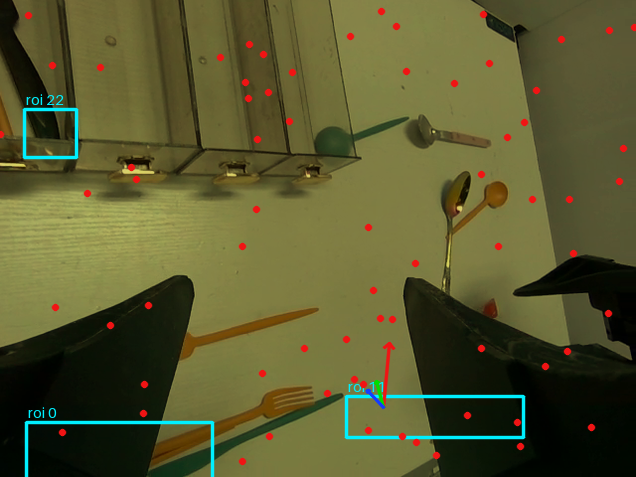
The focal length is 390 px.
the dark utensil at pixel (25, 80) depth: 27.2 cm
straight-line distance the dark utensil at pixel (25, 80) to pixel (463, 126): 56.5 cm
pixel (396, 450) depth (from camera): 43.7 cm
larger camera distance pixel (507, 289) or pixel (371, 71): pixel (507, 289)
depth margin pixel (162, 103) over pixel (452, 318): 23.6 cm
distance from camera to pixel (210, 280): 33.9 cm
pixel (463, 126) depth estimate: 61.5 cm
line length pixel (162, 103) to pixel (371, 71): 28.5 cm
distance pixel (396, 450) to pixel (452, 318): 40.5 cm
